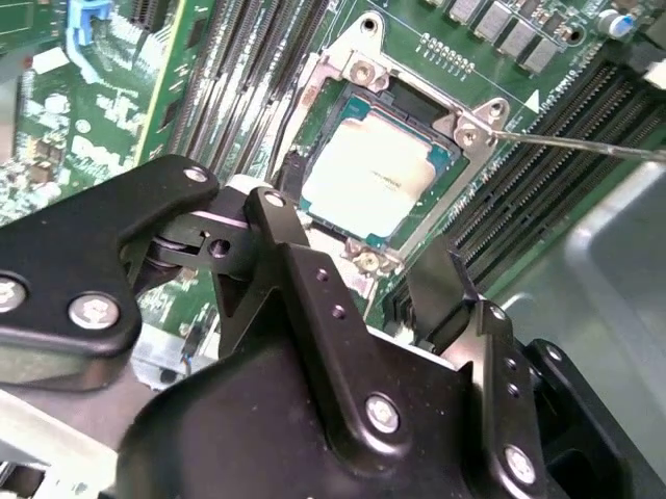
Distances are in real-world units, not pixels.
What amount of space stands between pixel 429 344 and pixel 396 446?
67 millimetres

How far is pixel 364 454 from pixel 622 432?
0.251 ft

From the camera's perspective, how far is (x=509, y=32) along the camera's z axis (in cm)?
13.3

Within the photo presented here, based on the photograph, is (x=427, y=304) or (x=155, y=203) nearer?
(x=155, y=203)

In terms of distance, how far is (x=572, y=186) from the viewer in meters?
0.17

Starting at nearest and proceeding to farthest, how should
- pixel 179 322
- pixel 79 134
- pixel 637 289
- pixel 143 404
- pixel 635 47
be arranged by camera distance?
pixel 143 404, pixel 635 47, pixel 637 289, pixel 79 134, pixel 179 322

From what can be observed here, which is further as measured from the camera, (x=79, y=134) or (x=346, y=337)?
(x=79, y=134)

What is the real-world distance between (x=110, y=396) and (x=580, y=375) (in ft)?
0.37

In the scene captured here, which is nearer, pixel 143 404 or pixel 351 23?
pixel 143 404

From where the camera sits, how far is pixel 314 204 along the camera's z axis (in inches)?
6.83

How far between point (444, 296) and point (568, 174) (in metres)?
0.08

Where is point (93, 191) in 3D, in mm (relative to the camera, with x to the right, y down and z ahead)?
(-47, -11, 80)

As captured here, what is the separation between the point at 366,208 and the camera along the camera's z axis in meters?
0.17

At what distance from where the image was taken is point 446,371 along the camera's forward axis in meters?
0.09

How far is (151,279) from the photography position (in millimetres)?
98

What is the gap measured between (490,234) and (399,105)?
0.238 ft

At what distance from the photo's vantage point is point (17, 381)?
56mm

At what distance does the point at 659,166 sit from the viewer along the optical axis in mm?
160

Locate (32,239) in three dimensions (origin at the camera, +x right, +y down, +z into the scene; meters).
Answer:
(-0.047, -0.001, 0.064)

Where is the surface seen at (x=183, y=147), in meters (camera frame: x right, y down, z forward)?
(-0.060, -0.040, 0.165)

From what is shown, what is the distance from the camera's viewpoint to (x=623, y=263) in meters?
0.16

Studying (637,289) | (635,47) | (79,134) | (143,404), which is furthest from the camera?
(79,134)

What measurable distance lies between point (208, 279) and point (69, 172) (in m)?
0.08
